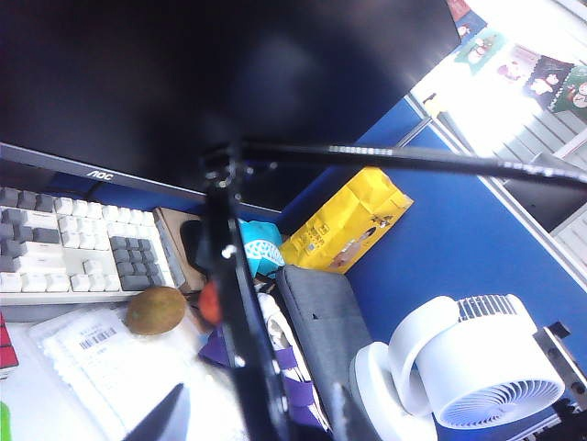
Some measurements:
### At what distance from the camera does the spot at pixel column 50, row 63 appear?
294 mm

### Distance of the spot at pixel column 567, row 222 from the lens?
831 mm

### What depth would a depth sensor at the camera report for the spot at pixel column 365, row 296?
932 mm

### Work out how much farther the spot at pixel column 573, row 250 lies from the camera than the spot at pixel column 164, row 338 does.
1476 mm

### depth from camera for the spot at pixel column 152, row 105
365 mm

